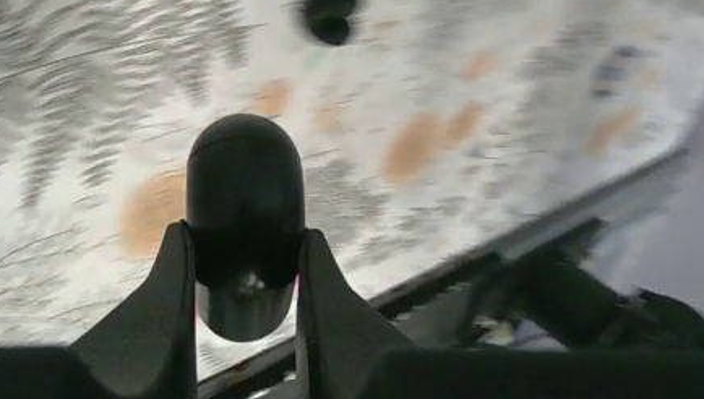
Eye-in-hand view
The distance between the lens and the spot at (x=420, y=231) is 42.6 cm.
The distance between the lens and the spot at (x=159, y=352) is 8.2 cm.
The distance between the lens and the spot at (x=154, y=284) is 10.6 cm.
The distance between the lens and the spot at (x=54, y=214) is 21.7 cm.
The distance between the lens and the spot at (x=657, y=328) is 55.4 cm.
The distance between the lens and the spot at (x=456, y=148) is 39.7 cm.
